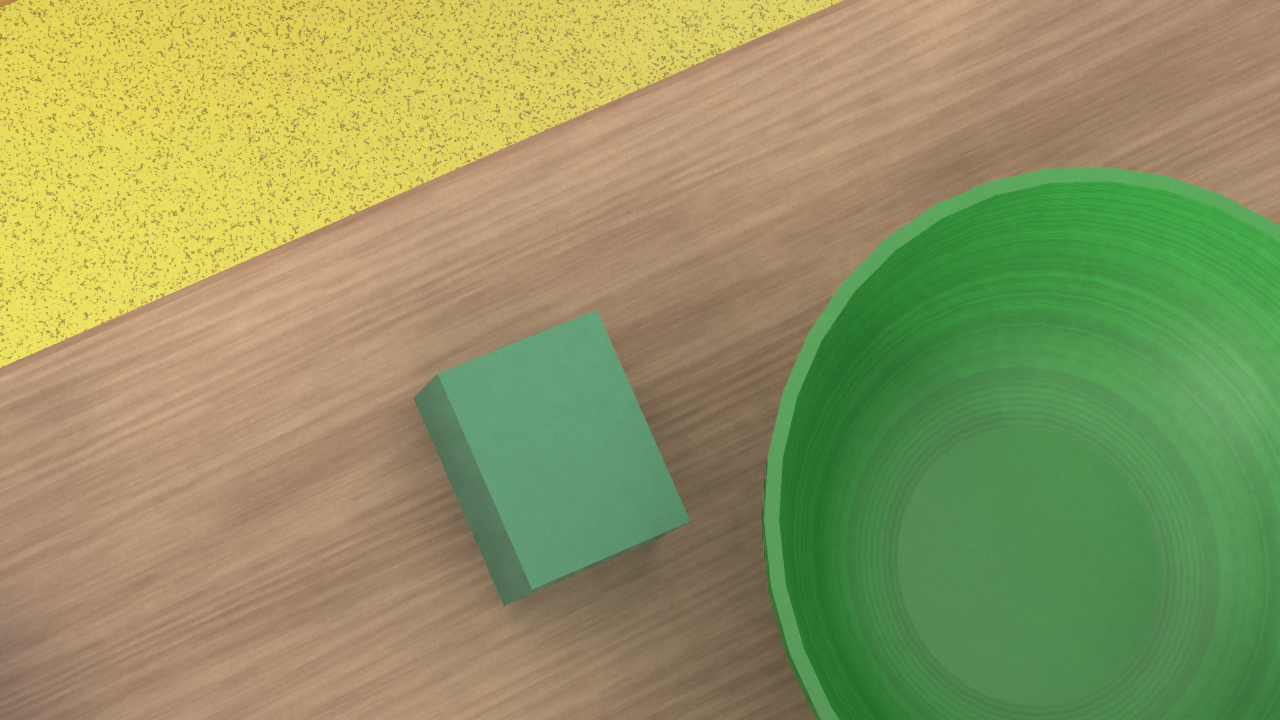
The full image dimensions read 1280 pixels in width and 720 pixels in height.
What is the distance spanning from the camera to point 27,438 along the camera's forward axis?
60.7 cm

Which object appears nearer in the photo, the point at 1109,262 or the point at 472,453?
the point at 472,453

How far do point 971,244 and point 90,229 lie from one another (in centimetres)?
95.7

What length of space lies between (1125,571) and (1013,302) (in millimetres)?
63

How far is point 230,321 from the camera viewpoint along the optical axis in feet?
2.04

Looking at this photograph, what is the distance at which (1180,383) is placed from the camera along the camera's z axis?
65.9 centimetres

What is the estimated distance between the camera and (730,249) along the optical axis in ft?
2.15

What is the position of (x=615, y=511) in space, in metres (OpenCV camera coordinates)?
(-0.005, 0.030, 0.609)

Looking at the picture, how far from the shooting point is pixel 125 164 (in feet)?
5.04

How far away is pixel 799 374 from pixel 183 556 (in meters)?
0.13

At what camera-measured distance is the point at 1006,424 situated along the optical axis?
65.8 centimetres

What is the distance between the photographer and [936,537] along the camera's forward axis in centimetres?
64.8

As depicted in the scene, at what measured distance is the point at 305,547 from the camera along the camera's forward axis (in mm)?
617

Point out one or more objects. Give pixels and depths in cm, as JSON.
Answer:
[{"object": "block", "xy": [550, 457], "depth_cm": 60.8}]

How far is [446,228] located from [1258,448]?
0.587 ft

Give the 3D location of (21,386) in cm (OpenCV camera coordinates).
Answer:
(-12.2, 0.5, 60.9)

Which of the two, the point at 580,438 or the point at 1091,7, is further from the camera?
the point at 1091,7

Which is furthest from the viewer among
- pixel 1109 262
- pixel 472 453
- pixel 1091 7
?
pixel 1091 7
